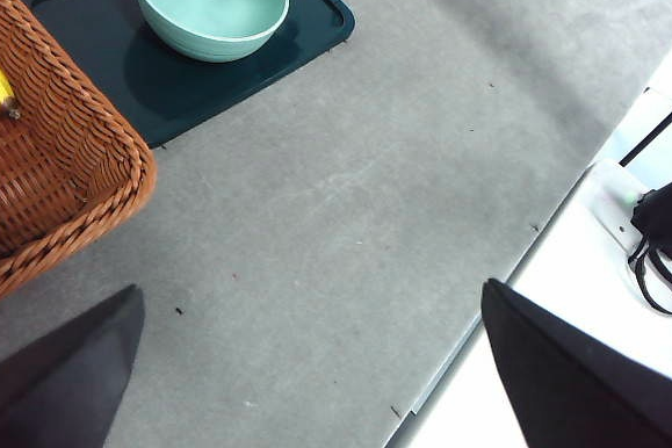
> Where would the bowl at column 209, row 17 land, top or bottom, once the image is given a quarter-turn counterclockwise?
Bottom
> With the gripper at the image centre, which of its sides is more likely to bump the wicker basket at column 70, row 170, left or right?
Left
